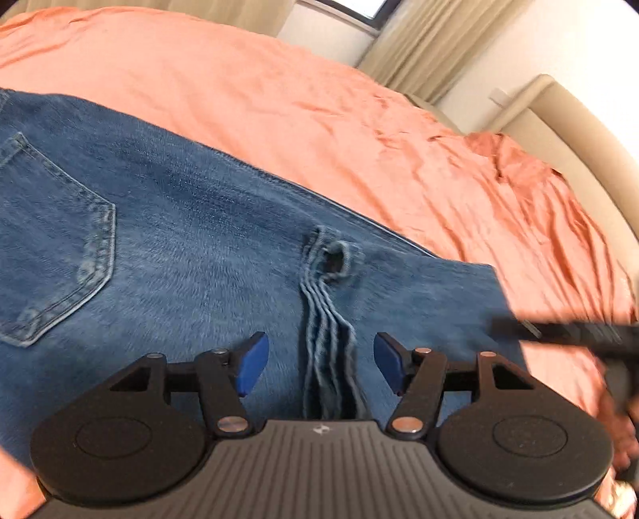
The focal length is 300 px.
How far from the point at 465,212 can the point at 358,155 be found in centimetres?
23.6

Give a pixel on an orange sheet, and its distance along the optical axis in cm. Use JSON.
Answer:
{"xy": [280, 80], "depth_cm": 43.4}

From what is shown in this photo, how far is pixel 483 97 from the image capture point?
4.792 ft

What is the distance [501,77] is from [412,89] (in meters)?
0.59

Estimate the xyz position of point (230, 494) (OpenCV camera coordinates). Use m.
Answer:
(-0.016, 0.039, 0.041)

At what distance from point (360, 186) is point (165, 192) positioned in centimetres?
23.4

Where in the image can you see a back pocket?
(52, 248)

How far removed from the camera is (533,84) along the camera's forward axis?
42.49 inches

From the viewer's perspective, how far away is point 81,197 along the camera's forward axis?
0.15 metres

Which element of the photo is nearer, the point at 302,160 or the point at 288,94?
the point at 302,160

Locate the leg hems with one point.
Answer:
(330,304)

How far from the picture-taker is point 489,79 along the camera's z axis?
4.581 feet

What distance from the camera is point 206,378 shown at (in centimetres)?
8.1

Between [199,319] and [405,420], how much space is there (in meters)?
0.12

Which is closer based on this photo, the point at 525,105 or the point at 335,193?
the point at 335,193

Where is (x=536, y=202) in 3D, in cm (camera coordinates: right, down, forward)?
(71.5, -23.0, 80.1)

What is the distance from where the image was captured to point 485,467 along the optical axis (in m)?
0.04

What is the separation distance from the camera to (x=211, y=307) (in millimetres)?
155

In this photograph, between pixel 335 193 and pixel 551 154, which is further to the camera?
pixel 551 154

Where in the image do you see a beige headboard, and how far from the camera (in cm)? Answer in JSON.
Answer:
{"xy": [559, 120], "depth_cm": 103.0}

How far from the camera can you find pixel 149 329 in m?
0.13
